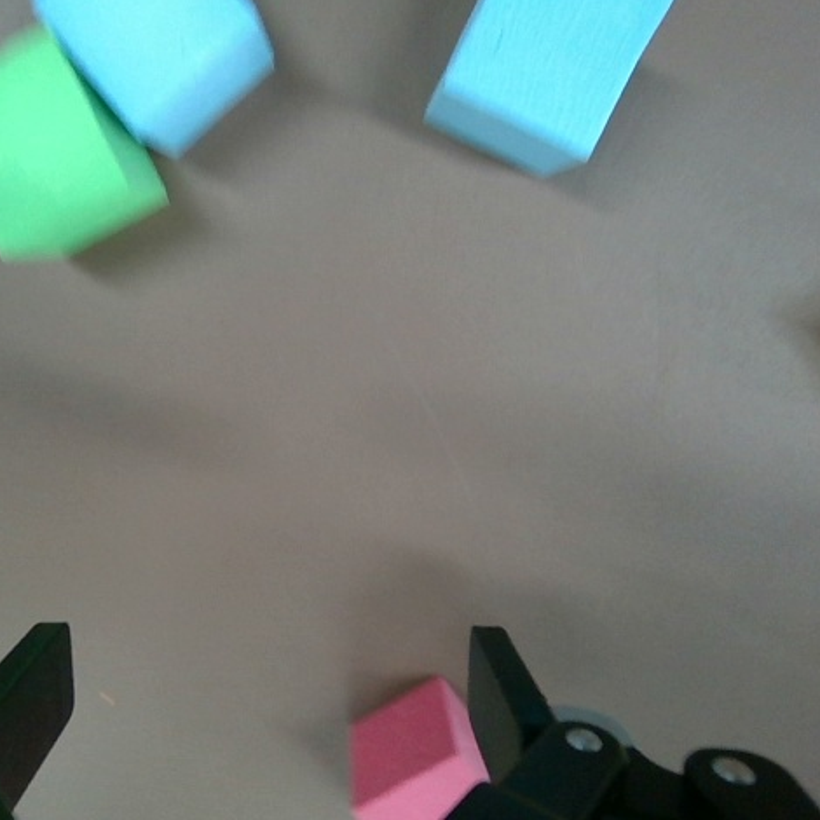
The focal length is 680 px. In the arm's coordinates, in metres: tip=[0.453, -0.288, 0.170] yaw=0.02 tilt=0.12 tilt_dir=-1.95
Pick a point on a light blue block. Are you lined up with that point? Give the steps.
Light blue block: pixel (545, 56)
Where the gripper would land: (308, 464)
Offset right in the image: about 0.090 m
Offset up in the image: about 0.166 m
Image right, in the arm's axes = (cos(yaw), sin(yaw)) = (cos(0.02), sin(0.02)) = (1.000, 0.020)
Image up, in the arm's axes = (-sin(yaw), cos(yaw)) = (-0.020, 1.000)
Move = offset right * image right + offset up * image up = 0.090 * (1.000, 0.020) + 0.166 * (-0.020, 1.000) = (0.087, 0.168) m
New position = tip + move = (0.453, -0.288) + (0.087, 0.168) = (0.540, -0.120) m
Length of the move = sqrt(0.087^2 + 0.168^2) = 0.189 m
Lined up (within 0.02 m)? 0.189 >= 0.02, so no
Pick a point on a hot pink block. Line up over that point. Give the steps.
Hot pink block: pixel (417, 763)
Where the gripper would land: (308, 464)
Offset right in the image: about 0.052 m
Offset up in the image: about -0.133 m
Image right, in the arm's axes = (cos(yaw), sin(yaw)) = (cos(0.02), sin(0.02)) = (1.000, 0.020)
Image up, in the arm's axes = (-sin(yaw), cos(yaw)) = (-0.020, 1.000)
Move = offset right * image right + offset up * image up = 0.052 * (1.000, 0.020) + (-0.133) * (-0.020, 1.000) = (0.055, -0.132) m
New position = tip + move = (0.453, -0.288) + (0.055, -0.132) = (0.508, -0.420) m
Length of the move = sqrt(0.055^2 + (-0.132)^2) = 0.143 m
Already lined up (within 0.02 m)? 0.143 >= 0.02, so no
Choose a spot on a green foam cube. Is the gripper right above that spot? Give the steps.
Green foam cube: pixel (49, 170)
Where the gripper would land: (308, 464)
Offset right in the image: about -0.092 m
Offset up in the image: about 0.133 m
Image right, in the arm's axes = (cos(yaw), sin(yaw)) = (cos(0.02), sin(0.02)) = (1.000, 0.020)
Image up, in the arm's axes = (-sin(yaw), cos(yaw)) = (-0.020, 1.000)
Move = offset right * image right + offset up * image up = -0.092 * (1.000, 0.020) + 0.133 * (-0.020, 1.000) = (-0.095, 0.131) m
New position = tip + move = (0.453, -0.288) + (-0.095, 0.131) = (0.358, -0.157) m
Length of the move = sqrt((-0.095)^2 + 0.131^2) = 0.162 m
Lined up (within 0.02 m)? 0.162 >= 0.02, so no
